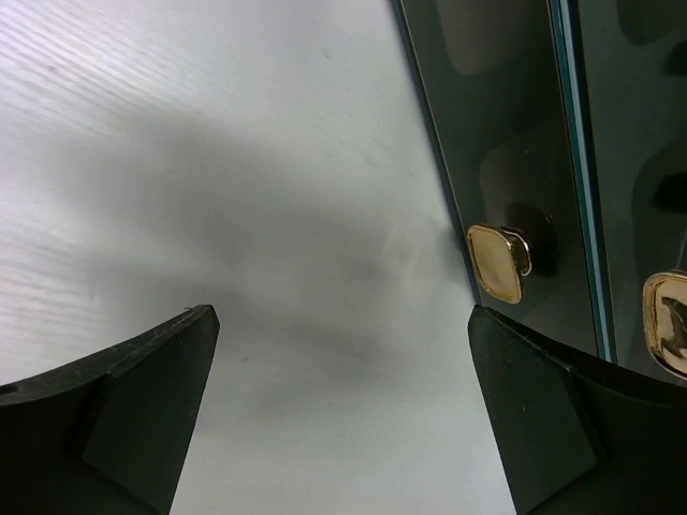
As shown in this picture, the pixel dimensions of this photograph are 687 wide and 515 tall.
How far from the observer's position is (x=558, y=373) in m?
0.086

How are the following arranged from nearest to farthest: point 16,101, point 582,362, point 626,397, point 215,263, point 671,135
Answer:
1. point 626,397
2. point 582,362
3. point 671,135
4. point 16,101
5. point 215,263

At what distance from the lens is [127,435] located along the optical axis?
0.090 m

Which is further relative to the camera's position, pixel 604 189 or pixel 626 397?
pixel 604 189

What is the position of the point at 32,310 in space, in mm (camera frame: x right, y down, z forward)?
(-114, 20, 155)

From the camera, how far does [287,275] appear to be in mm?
196

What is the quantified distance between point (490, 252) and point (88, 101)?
0.561 feet

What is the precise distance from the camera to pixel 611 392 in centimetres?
7.1

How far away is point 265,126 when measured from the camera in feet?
0.574

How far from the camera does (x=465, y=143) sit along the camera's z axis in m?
0.185

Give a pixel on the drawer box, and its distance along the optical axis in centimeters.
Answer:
(505, 129), 16.1 centimeters

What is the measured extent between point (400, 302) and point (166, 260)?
0.119m

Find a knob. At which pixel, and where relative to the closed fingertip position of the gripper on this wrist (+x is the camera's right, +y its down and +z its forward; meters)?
(496,263), offset (0.071, -0.017, 0.042)

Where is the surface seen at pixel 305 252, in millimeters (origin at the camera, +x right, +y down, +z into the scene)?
(-16, -1, 197)

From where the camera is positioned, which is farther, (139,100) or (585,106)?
(139,100)

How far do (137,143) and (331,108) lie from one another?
0.080 meters

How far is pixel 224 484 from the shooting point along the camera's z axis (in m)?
0.209

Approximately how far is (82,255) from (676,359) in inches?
8.07

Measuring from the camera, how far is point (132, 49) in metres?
0.149
